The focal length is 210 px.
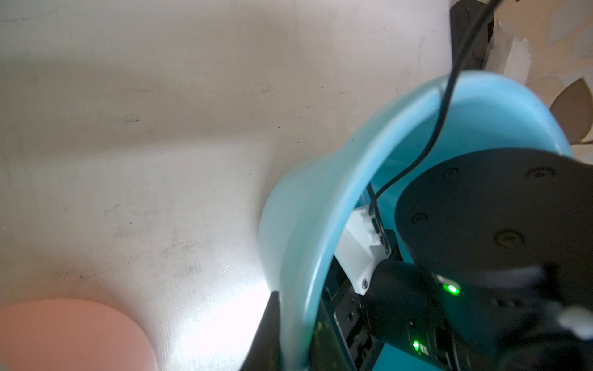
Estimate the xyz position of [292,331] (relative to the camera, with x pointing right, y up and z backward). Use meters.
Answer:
(-0.001, -0.041, -0.062)

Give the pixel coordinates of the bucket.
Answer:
(321, 192)

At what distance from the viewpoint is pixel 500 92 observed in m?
0.089

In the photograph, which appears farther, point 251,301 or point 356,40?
point 356,40

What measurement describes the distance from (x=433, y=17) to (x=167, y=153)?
0.481 metres

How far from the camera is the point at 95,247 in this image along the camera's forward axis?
19.0cm

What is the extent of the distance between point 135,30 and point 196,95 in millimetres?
76

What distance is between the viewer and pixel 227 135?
23.4 cm

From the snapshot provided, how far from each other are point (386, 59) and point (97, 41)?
0.359m

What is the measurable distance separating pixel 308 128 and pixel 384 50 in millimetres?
187

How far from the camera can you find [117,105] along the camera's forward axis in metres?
0.197

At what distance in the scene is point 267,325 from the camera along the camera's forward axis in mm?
68

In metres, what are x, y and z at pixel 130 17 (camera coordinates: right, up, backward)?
(-0.162, 0.154, -0.203)

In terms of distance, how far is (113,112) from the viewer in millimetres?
196

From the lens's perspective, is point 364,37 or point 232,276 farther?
point 364,37

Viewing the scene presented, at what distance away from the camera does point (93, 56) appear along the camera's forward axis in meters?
0.192

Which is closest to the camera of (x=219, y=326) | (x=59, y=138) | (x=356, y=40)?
(x=59, y=138)

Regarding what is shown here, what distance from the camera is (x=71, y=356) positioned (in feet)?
0.585
